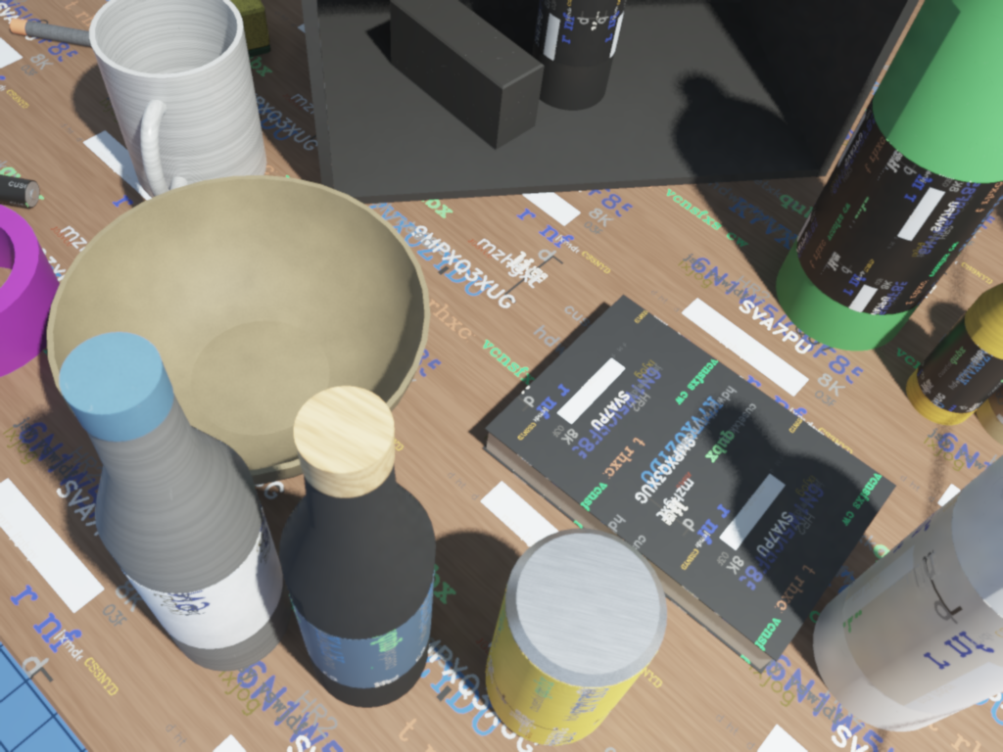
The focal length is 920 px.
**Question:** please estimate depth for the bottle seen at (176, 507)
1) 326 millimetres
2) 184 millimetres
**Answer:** 1) 326 millimetres

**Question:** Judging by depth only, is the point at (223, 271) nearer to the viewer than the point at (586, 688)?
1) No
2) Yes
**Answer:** 1) No

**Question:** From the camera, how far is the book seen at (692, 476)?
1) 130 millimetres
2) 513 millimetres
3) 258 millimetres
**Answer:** 2) 513 millimetres

